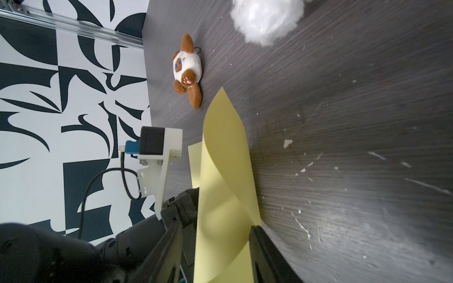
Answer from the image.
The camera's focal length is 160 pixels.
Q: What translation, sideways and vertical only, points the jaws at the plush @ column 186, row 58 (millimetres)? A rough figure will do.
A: Left by 59 mm, then up by 87 mm
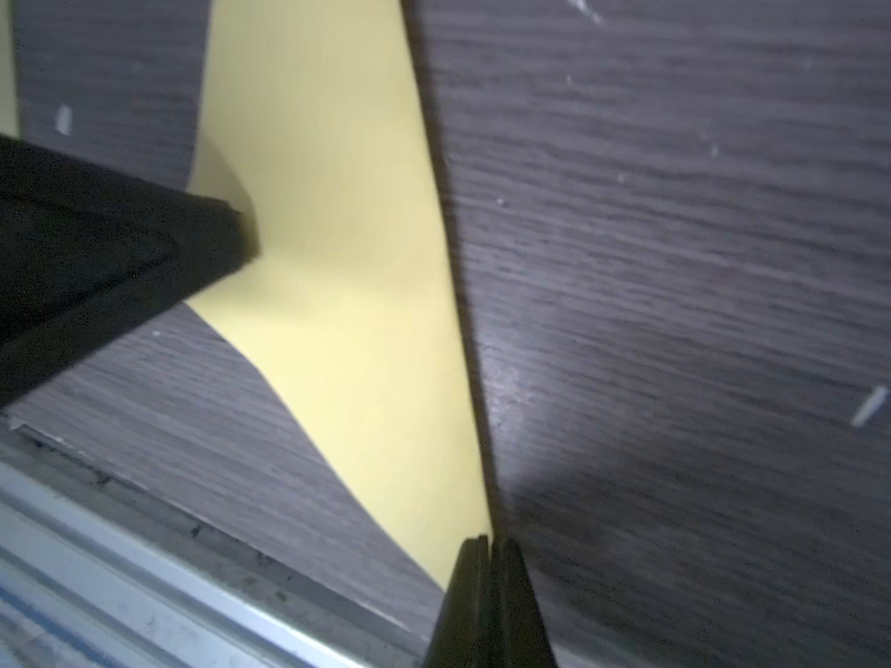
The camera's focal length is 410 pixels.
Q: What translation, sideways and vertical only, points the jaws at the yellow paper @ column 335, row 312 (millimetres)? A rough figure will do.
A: Left by 44 mm, then up by 43 mm
